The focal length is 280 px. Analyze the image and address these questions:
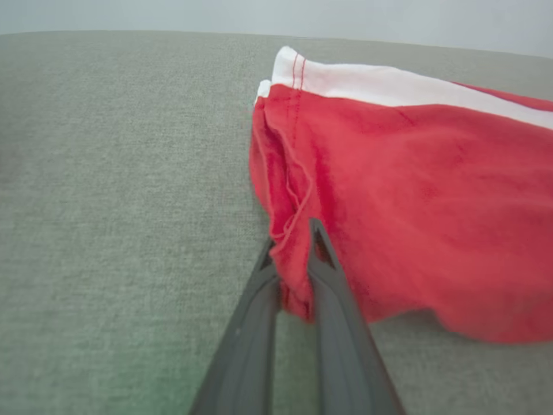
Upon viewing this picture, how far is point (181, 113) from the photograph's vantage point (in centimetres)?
18.3

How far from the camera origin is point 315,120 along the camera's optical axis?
169 millimetres

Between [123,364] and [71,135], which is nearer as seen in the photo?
[123,364]

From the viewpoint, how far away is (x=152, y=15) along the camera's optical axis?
44.7 centimetres

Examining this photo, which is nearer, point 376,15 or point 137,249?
point 137,249

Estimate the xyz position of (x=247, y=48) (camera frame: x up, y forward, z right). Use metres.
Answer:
(0.146, 0.261, -0.026)

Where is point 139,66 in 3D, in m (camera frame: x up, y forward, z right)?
(0.111, 0.227, -0.108)

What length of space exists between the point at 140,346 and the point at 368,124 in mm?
163

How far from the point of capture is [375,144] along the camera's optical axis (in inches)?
6.29

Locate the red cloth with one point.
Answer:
[470,214]

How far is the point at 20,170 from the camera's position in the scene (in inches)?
5.87

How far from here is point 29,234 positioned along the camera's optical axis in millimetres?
126

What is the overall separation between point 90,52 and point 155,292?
241 mm

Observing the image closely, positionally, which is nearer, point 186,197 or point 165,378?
point 165,378

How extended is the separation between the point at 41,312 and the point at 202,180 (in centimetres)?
8.6

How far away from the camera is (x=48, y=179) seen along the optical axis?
14.5 centimetres

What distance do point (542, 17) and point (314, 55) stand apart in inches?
19.94

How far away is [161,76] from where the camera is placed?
0.22 metres
